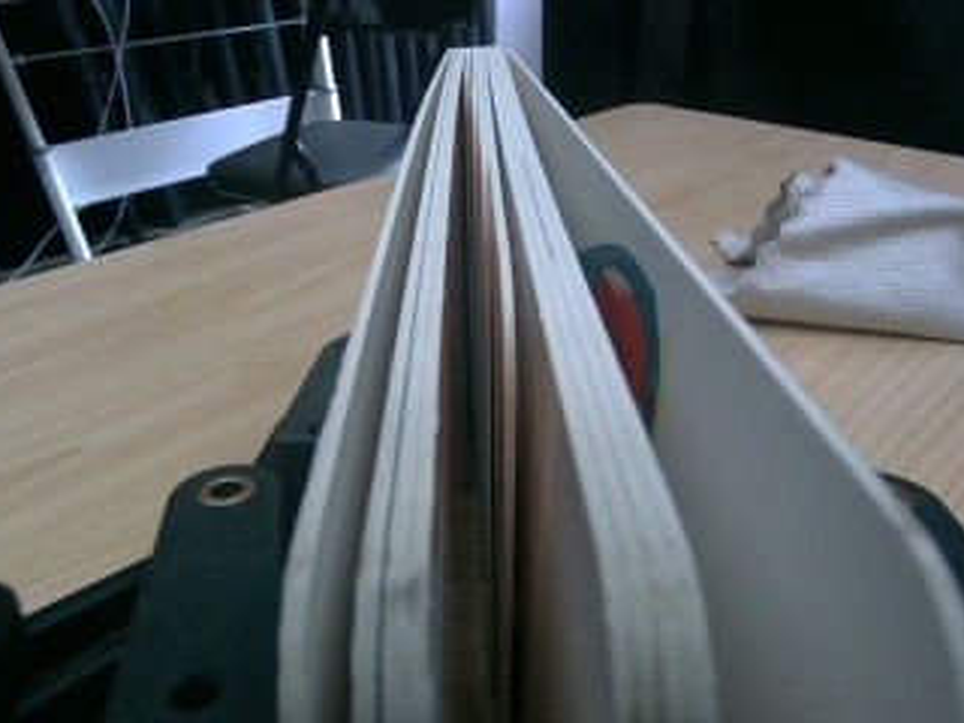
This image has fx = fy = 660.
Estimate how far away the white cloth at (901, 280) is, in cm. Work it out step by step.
Real span: about 6.4 cm
Opposite edges: (896, 333), (913, 183)
Span in pixels = sqrt((913 - 896)^2 + (333 - 183)^2) = 151 px
Depth = focal length * real span / span in pixels = 660 * 6.4 / 151 = 28.0 cm
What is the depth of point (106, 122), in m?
1.742
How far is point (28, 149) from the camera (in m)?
1.545
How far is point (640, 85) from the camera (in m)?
1.410
